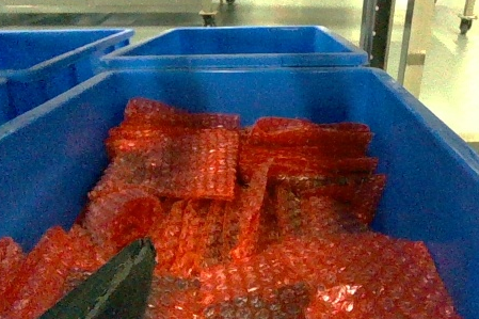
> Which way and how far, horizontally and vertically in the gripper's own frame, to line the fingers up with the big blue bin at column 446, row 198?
4 in to the right; 4 in down
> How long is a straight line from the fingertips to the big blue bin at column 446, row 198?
8 in
